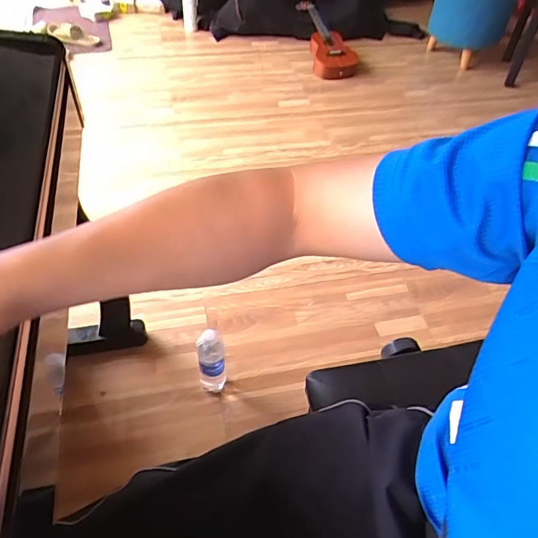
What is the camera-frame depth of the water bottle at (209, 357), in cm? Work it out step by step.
Edges: (208, 328), (215, 393)
Physical size across the line of sight: about 15.1 cm
Size in pixels = sqrt((215 - 208)^2 + (393 - 328)^2) = 65 px
Focal length: about 480 px
Depth = focal length * physical size / size in pixels = 480 * 15.1 / 65 = 111.5 cm
